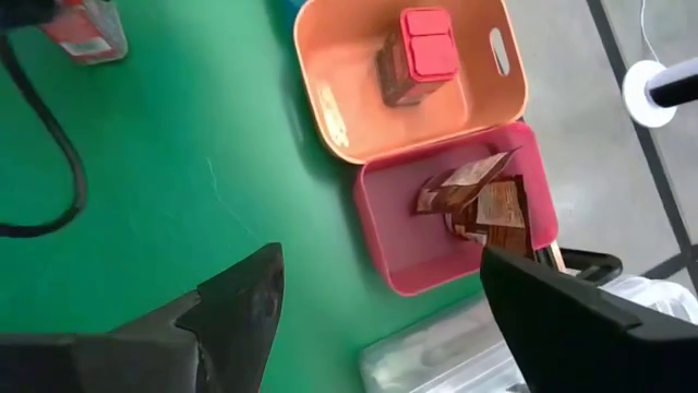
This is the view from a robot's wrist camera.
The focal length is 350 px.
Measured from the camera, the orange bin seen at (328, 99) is 0.365m away.
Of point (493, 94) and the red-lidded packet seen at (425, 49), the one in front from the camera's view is the red-lidded packet seen at (425, 49).
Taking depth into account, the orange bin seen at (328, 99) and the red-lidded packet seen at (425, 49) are 0.110m apart.
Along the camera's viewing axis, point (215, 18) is 0.348m out.
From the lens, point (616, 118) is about 1.548m away.
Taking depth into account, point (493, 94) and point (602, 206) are 1.480m apart.
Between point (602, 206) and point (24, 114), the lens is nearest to point (24, 114).
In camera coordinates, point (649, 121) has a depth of 1.585m.
